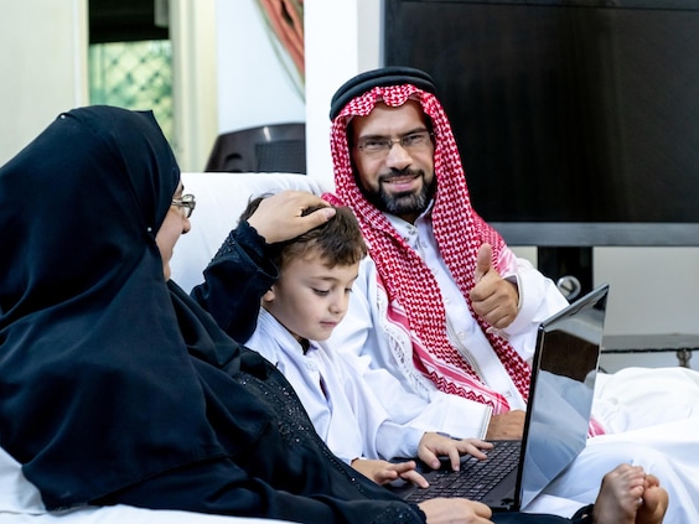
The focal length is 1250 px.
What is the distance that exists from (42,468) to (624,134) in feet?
10.1

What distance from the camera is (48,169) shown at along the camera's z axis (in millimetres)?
1646

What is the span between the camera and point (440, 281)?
2.98m

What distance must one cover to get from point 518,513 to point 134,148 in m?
0.82

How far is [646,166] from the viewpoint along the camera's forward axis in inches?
168

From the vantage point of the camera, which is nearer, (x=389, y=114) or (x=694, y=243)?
(x=389, y=114)

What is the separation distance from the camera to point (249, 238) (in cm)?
224

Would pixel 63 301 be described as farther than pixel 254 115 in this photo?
No

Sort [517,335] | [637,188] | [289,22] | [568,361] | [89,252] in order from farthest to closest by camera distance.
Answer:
[289,22]
[637,188]
[517,335]
[568,361]
[89,252]

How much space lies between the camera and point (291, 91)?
6500 mm

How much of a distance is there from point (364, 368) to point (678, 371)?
0.96 meters

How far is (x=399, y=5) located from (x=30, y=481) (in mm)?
2688

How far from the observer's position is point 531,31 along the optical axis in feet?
13.6

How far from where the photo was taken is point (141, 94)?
7.87 m

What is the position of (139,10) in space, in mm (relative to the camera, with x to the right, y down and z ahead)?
(-1324, -1585, 7869)

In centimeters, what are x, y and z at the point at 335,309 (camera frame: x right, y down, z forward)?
(-3, 8, 224)

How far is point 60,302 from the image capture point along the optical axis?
64.2 inches

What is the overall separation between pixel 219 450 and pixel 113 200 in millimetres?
358

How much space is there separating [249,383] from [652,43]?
281cm

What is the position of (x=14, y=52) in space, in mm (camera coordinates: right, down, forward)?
(-2076, -1297, 7727)

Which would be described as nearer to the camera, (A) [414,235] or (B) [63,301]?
(B) [63,301]

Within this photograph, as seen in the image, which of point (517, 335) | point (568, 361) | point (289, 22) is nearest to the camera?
point (568, 361)

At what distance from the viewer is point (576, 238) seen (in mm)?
4194
